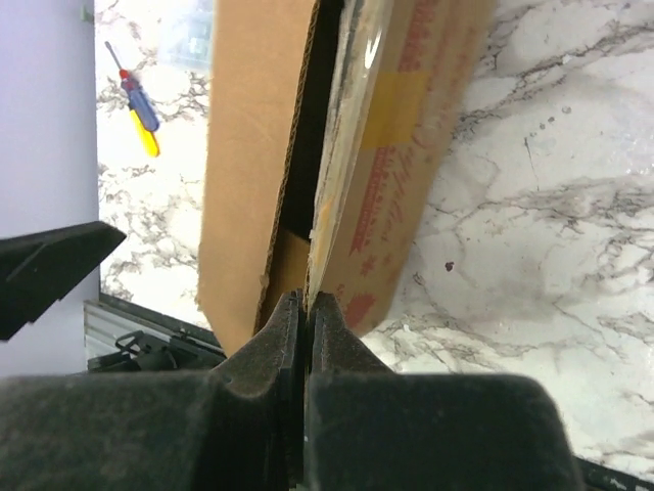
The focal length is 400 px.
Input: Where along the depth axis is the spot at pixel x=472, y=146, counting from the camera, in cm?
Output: Roughly 34.7 centimeters.
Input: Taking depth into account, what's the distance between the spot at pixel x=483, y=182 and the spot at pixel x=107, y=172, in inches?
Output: It's about 25.1 inches.
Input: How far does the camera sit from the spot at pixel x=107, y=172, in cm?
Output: About 69.9 centimeters from the camera.
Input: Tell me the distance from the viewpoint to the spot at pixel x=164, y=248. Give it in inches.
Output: It's roughly 24.4 inches from the lens.
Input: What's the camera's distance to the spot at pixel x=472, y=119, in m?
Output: Around 0.345 meters.
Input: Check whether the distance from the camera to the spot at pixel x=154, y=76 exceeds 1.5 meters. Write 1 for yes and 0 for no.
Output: 0
